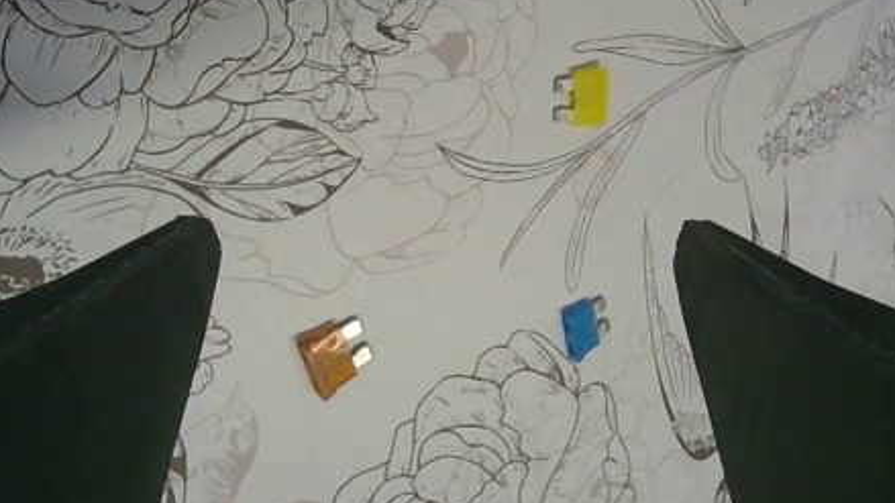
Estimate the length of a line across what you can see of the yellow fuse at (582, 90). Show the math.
True size ≈ 1.9 cm
Edges: (582, 66), (582, 125)
Size in pixels = 125 − 66 = 59 px
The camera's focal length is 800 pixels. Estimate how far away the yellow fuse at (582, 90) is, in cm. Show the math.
Distance from the camera = focal length × true size ÷ size in pixels = 800 × 1.9 ÷ 59 = 25.8 cm
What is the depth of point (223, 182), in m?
0.200
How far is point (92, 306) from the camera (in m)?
0.099
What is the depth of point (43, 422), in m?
0.087
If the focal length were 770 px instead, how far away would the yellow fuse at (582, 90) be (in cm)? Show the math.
Distance from the camera = focal length × true size ÷ size in pixels = 770 × 1.9 ÷ 59 = 24.8 cm
